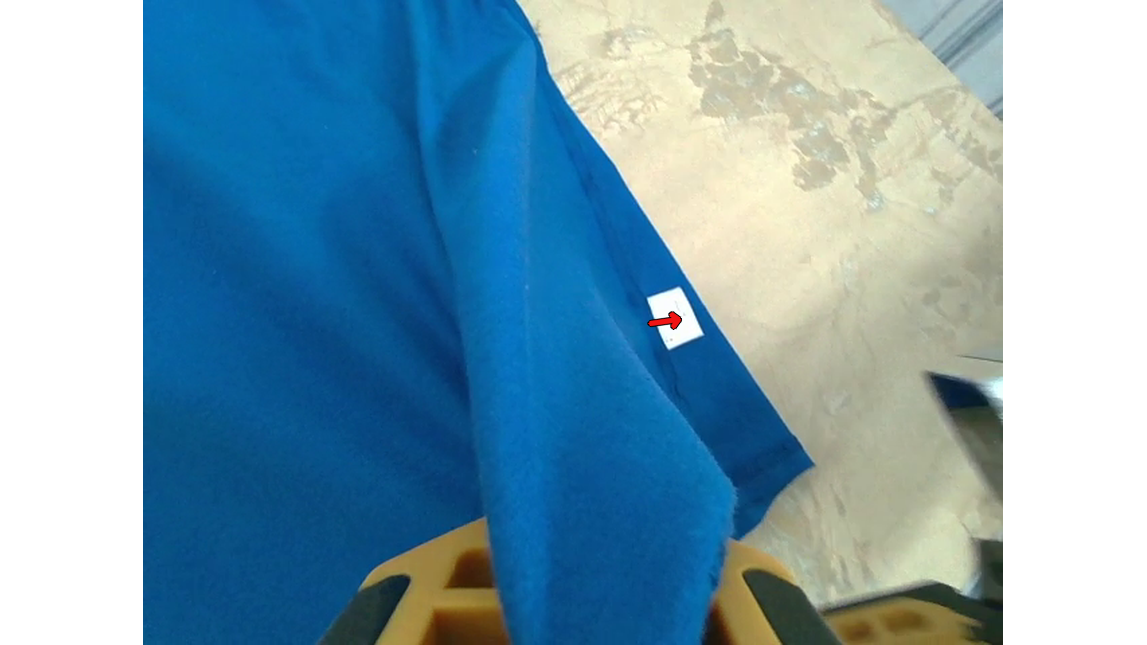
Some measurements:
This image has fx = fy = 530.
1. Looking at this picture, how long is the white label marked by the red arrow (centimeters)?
3.4
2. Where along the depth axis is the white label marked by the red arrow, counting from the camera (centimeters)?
30.7
